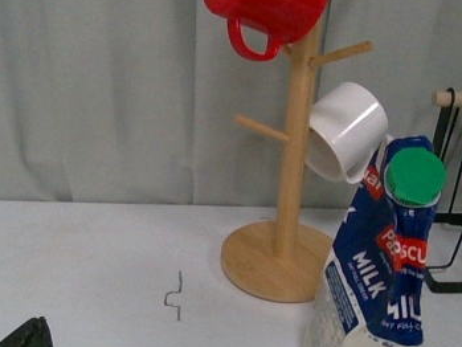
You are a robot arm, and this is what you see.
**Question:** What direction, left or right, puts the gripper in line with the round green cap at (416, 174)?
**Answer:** right

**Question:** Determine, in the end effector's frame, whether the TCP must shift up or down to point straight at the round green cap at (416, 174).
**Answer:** down

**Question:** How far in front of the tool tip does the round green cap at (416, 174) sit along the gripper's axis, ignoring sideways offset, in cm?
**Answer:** 17.5

